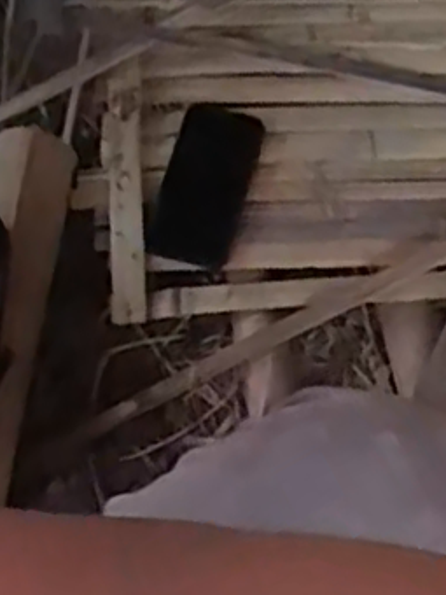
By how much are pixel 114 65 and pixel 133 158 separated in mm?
94

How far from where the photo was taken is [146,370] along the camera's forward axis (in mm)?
947

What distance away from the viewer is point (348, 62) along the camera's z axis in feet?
3.33

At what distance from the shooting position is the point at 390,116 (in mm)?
995

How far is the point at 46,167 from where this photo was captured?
0.96 meters

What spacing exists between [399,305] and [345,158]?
0.16 m

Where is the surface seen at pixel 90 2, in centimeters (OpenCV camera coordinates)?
(-13.3, -29.5, 102.2)

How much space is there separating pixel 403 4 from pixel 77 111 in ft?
1.16

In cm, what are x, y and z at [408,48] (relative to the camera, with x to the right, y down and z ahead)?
(18.7, -25.1, 101.8)

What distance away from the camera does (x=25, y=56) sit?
112.3cm

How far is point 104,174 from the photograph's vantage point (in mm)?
973

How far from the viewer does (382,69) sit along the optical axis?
101.2 cm

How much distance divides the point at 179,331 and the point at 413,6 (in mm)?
420

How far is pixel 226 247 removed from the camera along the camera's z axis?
0.96m

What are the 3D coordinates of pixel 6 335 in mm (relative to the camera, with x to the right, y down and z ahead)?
(-178, 31, 837)

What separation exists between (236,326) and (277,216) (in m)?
0.12

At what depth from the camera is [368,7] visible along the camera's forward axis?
104.1cm

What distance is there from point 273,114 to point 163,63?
11.9cm
